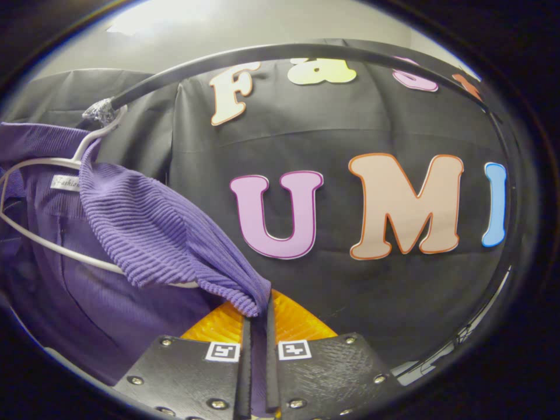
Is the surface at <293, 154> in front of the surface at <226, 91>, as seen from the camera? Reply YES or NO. YES
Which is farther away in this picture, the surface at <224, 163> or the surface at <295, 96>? the surface at <224, 163>
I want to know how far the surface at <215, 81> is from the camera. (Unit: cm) 64.8 centimeters
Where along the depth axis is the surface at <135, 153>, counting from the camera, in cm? 54.5 centimeters
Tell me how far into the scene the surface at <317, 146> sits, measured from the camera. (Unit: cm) 48.3 centimeters
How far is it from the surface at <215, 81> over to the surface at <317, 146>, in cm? 66.1 centimeters
